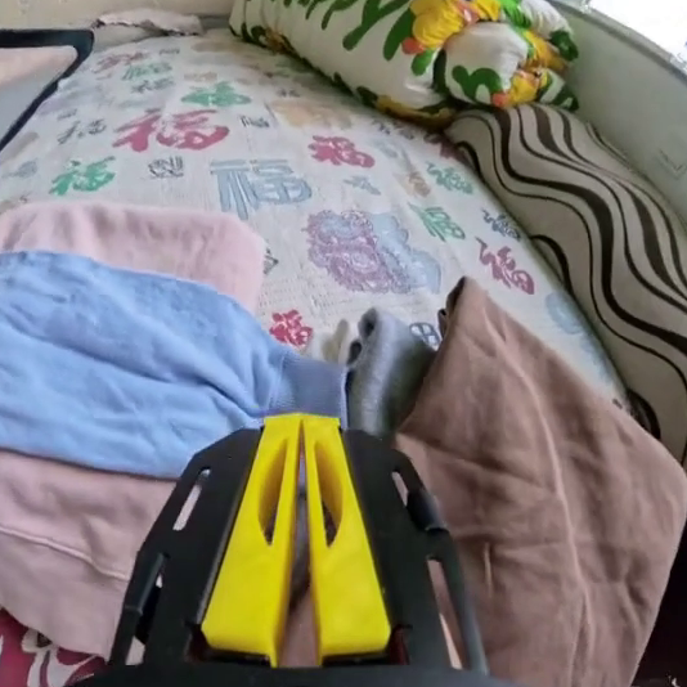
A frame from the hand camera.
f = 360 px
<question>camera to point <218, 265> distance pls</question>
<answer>Roughly 29.8 centimetres from the viewpoint.</answer>
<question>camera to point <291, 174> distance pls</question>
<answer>Roughly 56.1 centimetres from the viewpoint.</answer>
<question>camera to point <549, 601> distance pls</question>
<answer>Roughly 16.6 centimetres from the viewpoint.</answer>
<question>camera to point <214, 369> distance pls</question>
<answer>Roughly 24.7 centimetres from the viewpoint.</answer>
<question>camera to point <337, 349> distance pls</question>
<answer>Roughly 31.5 centimetres from the viewpoint.</answer>
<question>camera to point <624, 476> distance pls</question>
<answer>Roughly 21.1 centimetres from the viewpoint.</answer>
